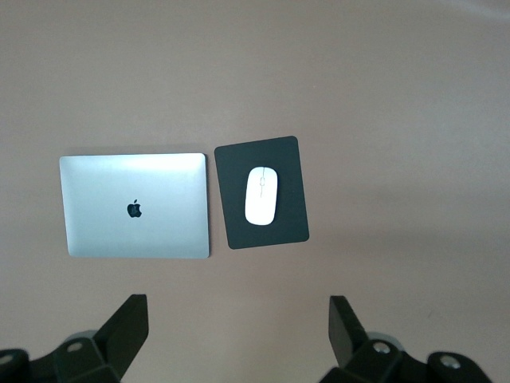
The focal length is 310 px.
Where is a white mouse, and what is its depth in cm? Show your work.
Pixel: (263, 179)
Edge pixels: (259, 224), (263, 167)
Size in the image = √((263 - 259)² + (224 - 167)²) = 57 px
True size ≈ 11.1 cm
Depth = focal length · true size / size in the image = 310 · 11.1 / 57 = 60.4 cm
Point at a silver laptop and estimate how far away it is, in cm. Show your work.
Pixel: (133, 205)
Edge pixels: (64, 208), (207, 205)
Size in the image = √((207 - 64)² + (208 - 205)²) = 143 px
True size ≈ 30.3 cm
Depth = focal length · true size / size in the image = 310 · 30.3 / 143 = 65.7 cm
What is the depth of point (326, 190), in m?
0.601
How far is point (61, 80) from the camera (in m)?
0.610
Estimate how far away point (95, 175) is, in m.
0.621
